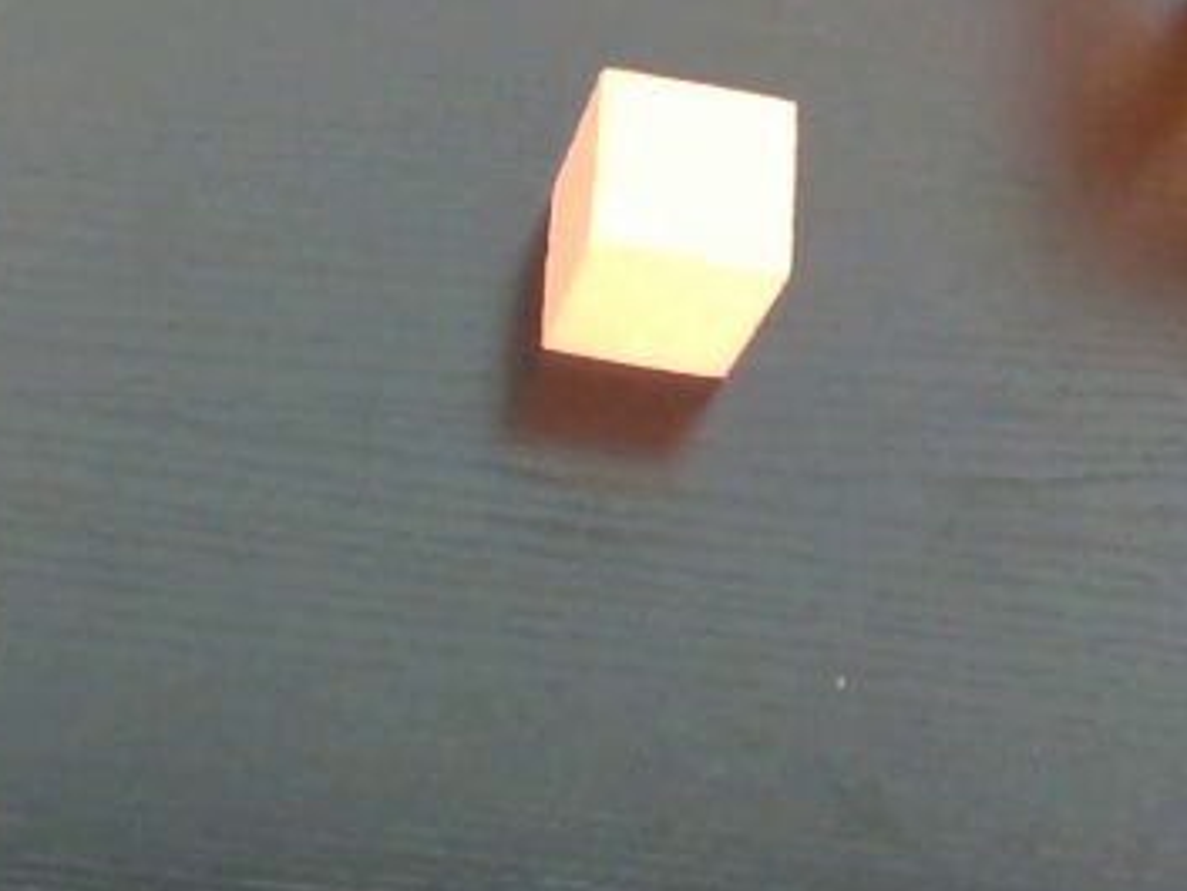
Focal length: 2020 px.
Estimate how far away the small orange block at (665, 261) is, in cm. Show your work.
True size ≈ 5.3 cm
Opposite edges: (646, 368), (698, 84)
Size in the image = √((698 − 646)² + (368 − 84)²) = 289 px
Depth = focal length × true size ÷ size in the image = 2020 × 5.3 ÷ 289 = 37.0 cm
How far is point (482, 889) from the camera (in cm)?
35.2
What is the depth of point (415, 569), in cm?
37.5
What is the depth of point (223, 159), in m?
0.406
